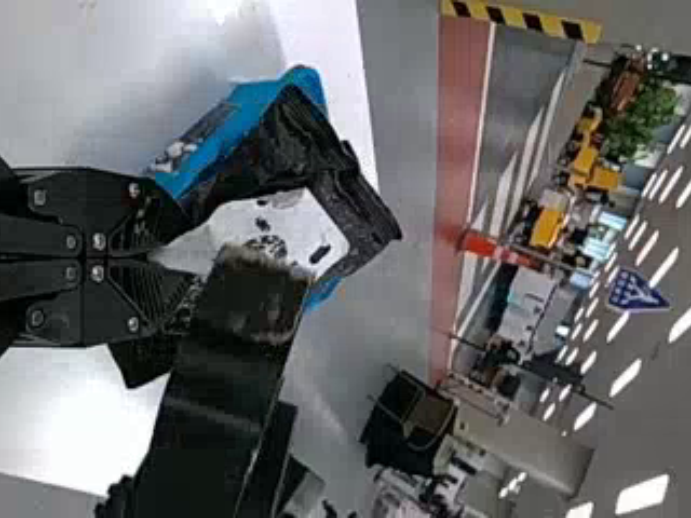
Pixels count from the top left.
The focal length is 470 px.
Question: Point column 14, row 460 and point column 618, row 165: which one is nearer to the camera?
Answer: Point column 14, row 460, I think.

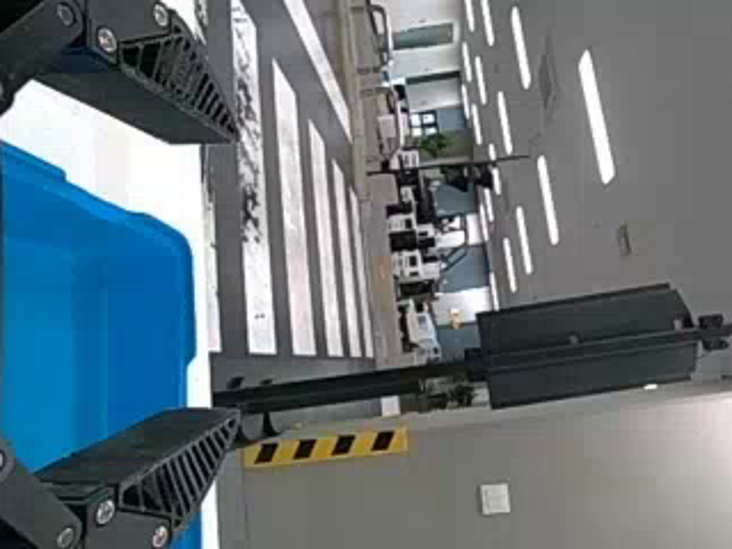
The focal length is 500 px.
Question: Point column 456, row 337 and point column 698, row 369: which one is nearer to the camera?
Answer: Point column 698, row 369, I think.

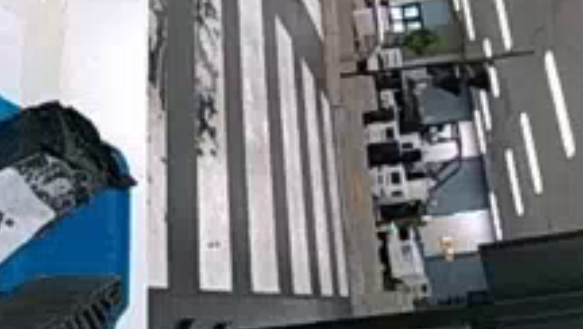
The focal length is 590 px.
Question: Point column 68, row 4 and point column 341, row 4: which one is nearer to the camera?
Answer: Point column 68, row 4, I think.

